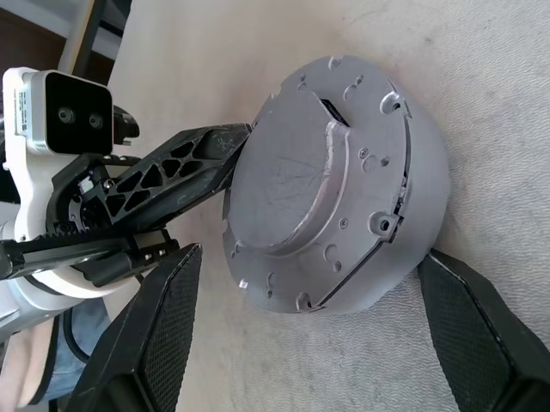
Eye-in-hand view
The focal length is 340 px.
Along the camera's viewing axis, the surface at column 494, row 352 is 6 cm out.
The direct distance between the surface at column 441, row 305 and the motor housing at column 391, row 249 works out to 2 cm.
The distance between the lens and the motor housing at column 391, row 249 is 8 cm.
